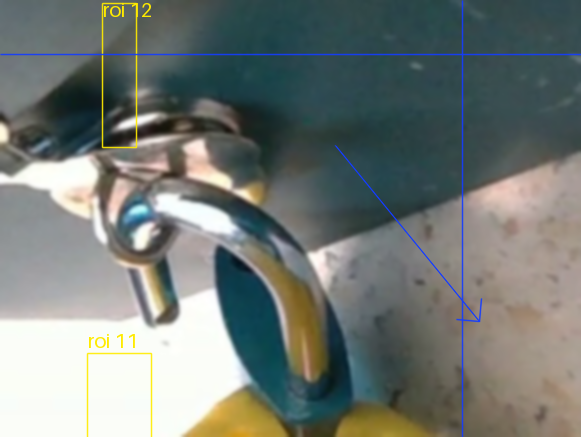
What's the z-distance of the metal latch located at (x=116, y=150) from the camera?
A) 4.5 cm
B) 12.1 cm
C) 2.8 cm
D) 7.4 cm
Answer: D
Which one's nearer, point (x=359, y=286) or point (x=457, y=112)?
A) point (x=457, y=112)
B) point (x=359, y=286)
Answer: A
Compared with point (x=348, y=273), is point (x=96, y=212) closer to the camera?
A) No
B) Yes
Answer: B
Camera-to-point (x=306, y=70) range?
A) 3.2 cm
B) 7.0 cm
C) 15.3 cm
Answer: B
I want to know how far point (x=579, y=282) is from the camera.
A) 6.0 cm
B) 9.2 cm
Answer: B
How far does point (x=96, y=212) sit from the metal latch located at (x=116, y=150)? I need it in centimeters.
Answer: 1.1 cm
